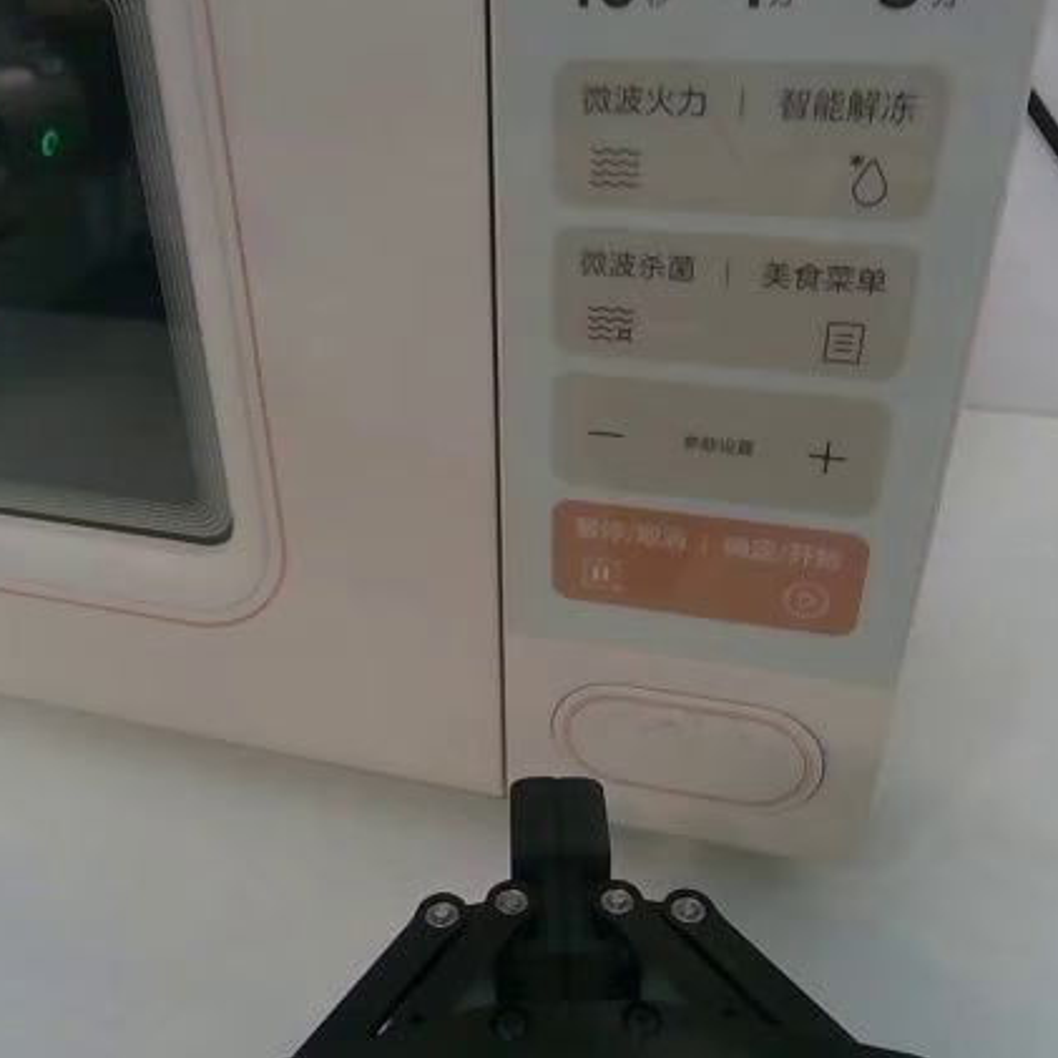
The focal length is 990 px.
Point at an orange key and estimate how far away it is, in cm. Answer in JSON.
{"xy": [709, 566], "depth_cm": 18.9}
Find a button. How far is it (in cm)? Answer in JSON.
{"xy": [684, 745], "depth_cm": 21.2}
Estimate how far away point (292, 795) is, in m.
0.26
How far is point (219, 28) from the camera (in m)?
0.17
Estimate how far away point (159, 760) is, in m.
0.27
